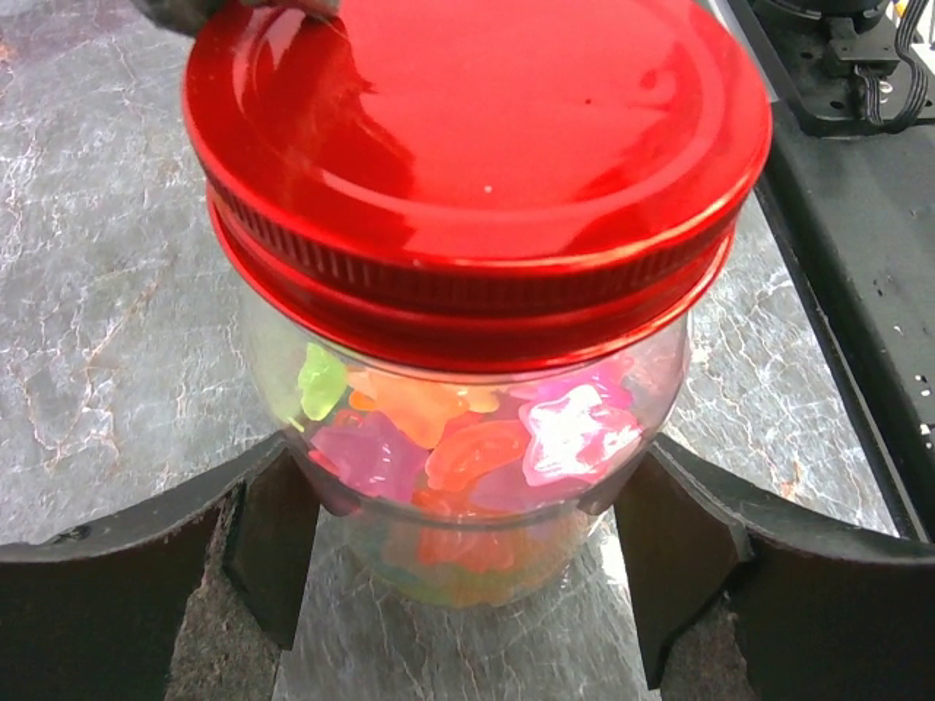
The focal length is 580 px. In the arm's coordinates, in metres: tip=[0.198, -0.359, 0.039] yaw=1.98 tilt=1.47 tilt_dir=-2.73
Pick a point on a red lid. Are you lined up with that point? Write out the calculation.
Red lid: pixel (465, 186)
Where the gripper would land if lowered straight down: (469, 424)
Error right in the image ~ 0.006 m
Error up in the image ~ -0.027 m (measured in the arm's xy plane; from this camera angle, the point appears above the landing spot)
Image right, in the arm's axes = (cos(yaw), sin(yaw)) = (cos(1.98), sin(1.98)) = (-0.398, 0.917)
Image up, in the arm's axes = (-sin(yaw), cos(yaw)) = (-0.917, -0.398)
Move = error right * image right + error up * image up = 0.006 * (-0.398, 0.917) + (-0.027) * (-0.917, -0.398) = (0.022, 0.016) m
Target = tip + move = (0.198, -0.359) + (0.022, 0.016) = (0.220, -0.343) m
Distance to move = sqrt(0.022**2 + 0.016**2) = 0.027 m
Lined up (within 0.02 m)? 0.027 >= 0.02, so no
